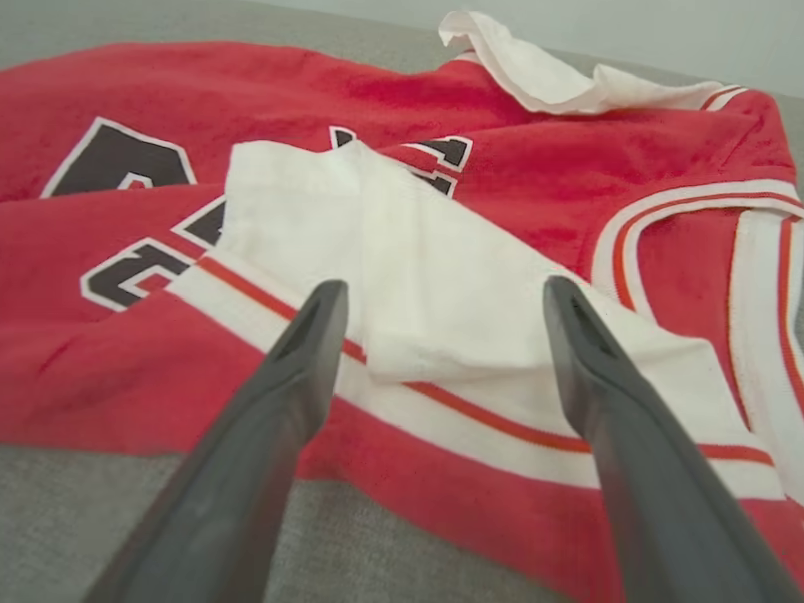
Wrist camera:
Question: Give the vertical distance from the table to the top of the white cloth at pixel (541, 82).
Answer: Its top is 4.5 cm up.

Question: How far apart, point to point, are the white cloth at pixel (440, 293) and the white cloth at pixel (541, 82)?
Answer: About 12.6 cm apart.

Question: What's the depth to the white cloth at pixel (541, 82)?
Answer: The white cloth at pixel (541, 82) sits about 20.9 cm away.

